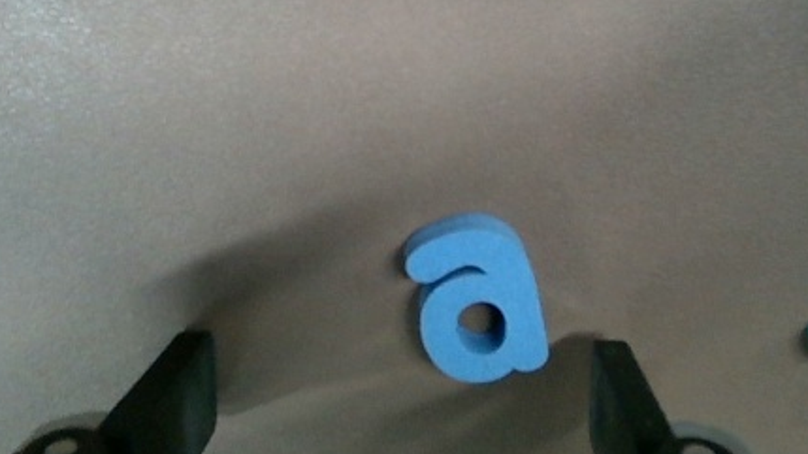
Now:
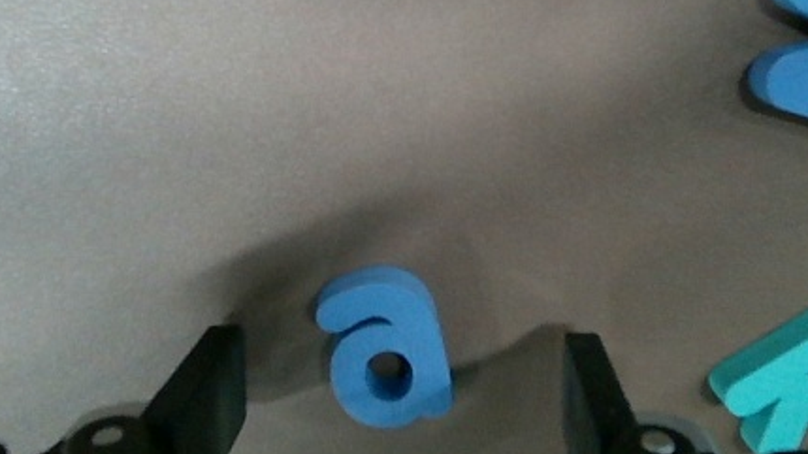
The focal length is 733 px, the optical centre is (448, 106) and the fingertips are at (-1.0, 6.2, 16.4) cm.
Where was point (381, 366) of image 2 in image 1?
[473, 317]
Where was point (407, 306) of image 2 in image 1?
[501, 253]
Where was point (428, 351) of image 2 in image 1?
[522, 301]
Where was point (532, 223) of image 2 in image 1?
[628, 166]
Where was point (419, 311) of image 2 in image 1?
[513, 259]
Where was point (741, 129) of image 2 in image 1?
out of view
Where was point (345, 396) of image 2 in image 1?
[436, 349]
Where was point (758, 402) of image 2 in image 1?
out of view
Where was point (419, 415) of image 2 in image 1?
[512, 368]
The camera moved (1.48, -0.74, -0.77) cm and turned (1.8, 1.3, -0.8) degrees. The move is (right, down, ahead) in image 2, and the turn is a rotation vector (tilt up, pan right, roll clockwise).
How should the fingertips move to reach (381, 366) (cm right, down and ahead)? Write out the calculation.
Same point in image 1: (473, 317)
Lens distortion: small
Without the rotation = (473, 317) rotated by (-1.8, -1.3, 0.8) degrees = (453, 342)
Disparity in x = 453 − 381 = 72 px
Pixels from centre = 453 − 448 = 5 px
Depth = (focal length × move right − pixels from centre × move ahead) ÷ disparity = (733 × 1.48 − 5 × (-0.77)) ÷ 72 = (1084.84 − (-3.85)) ÷ 72 = 1088.69 ÷ 72 = 15.1 cm
Right of the camera = (x − centre x) × depth ÷ focal length = (381 − 448) × 15.1 ÷ 733 = -1.4 cm
Down from the camera = (y − centre y) × depth ÷ focal length = (366 − 106) × 15.1 ÷ 733 = 5.4 cm
From the fingertips = (right, down, depth) − fingertips = (-1.4, 5.4, 15.1) − (-1.0, 6.2, 16.4) = (-0.4, -0.8, -1.3) cm
Is that point where the fingertips would close? yes
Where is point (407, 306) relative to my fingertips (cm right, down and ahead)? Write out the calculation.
Same point in image 1: (501, 253)
Lens distortion: small
Without the rotation = (501, 253) rotated by (-1.8, -1.3, 0.8) degrees = (482, 278)
Disparity in x = 482 − 407 = 75 px
Pixels from centre = 482 − 448 = 34 px
Depth = (focal length × move right − pixels from centre × move ahead) ÷ disparity = (733 × 1.48 − 34 × (-0.77)) ÷ 75 = (1084.84 − (-26.18)) ÷ 75 = 1111.02 ÷ 75 = 14.8 cm
Right of the camera = (x − centre x) × depth ÷ focal length = (407 − 448) × 14.8 ÷ 733 = -0.8 cm
Down from the camera = (y − centre y) × depth ÷ focal length = (306 − 106) × 14.8 ÷ 733 = 4.0 cm
From the fingertips = (right, down, depth) − fingertips = (-0.8, 4.0, 14.8) − (-1.0, 6.2, 16.4) = (0.2, -2.2, -1.6) cm
Is that point where the fingertips would close? no
